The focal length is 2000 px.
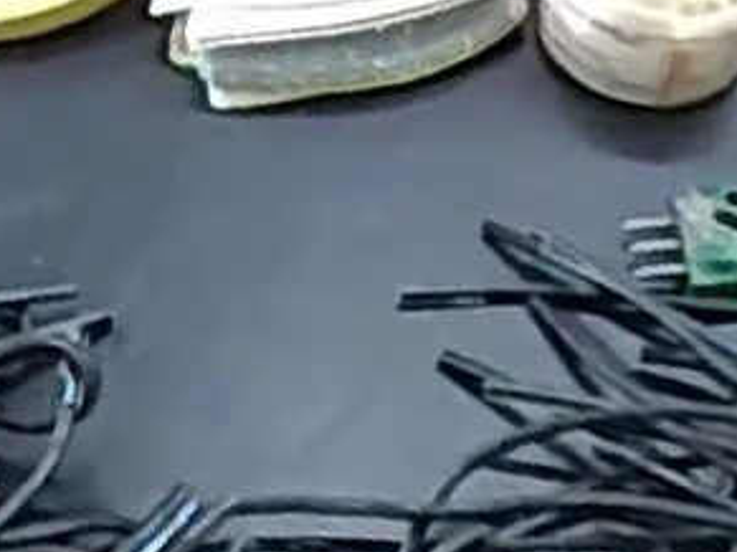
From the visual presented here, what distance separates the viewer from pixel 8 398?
340 millimetres

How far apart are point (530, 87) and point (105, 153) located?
3.44 inches

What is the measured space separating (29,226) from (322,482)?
0.268 ft

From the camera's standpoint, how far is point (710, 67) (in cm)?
39.1

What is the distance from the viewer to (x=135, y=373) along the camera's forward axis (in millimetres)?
358

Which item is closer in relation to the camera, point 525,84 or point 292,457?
point 292,457

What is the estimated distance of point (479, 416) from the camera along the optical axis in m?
0.356

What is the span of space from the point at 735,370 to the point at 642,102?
0.214 feet

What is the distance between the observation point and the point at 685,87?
0.393 m

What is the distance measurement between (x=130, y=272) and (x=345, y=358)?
45mm

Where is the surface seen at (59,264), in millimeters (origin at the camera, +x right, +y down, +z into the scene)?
(-58, -2, 375)

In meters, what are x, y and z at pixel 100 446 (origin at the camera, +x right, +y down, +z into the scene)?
(-0.046, 0.029, 0.342)

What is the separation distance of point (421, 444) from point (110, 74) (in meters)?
0.109

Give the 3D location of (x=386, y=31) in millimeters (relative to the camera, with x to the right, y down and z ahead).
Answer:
(4, -49, 401)

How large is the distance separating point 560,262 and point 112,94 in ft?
0.324

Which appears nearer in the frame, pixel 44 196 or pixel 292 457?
pixel 292 457

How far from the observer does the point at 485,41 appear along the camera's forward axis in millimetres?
407

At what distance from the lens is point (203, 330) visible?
367 millimetres

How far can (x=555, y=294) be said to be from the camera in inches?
14.66

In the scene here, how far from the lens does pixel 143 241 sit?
38.2 cm
